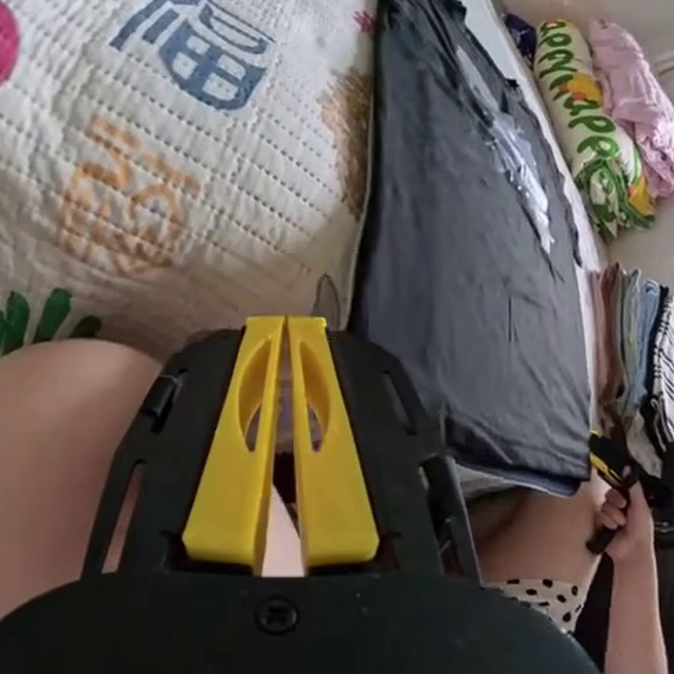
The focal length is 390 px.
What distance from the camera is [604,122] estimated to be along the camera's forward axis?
4.334ft

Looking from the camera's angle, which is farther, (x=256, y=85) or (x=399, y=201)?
(x=399, y=201)

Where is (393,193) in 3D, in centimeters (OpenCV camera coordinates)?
(4.0, -9.6, 25.1)

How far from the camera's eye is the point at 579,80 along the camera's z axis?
1.44 m

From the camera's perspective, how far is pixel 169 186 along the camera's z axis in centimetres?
16.5

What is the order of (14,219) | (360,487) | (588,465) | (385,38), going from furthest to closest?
(588,465), (385,38), (14,219), (360,487)

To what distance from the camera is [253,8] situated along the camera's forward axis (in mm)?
211

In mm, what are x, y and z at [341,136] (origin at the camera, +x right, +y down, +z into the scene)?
(5, -134, 240)

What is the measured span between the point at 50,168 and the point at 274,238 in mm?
120

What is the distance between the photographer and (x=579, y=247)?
3.130 ft

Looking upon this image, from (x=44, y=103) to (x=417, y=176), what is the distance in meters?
0.26

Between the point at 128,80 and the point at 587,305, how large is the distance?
0.99 meters

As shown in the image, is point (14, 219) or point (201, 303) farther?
point (201, 303)

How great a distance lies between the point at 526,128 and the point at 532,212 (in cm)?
32.8

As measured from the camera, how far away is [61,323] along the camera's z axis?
19.8cm

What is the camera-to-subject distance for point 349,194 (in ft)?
0.77

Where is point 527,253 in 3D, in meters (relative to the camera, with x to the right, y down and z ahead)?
(0.243, -0.100, 0.457)

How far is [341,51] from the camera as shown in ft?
0.94

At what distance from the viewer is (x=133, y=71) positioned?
0.14 m

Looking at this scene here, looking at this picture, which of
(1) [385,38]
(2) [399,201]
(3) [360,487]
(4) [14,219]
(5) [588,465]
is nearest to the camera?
(3) [360,487]

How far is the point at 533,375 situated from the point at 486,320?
4.57 inches

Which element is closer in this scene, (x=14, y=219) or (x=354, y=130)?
(x=14, y=219)
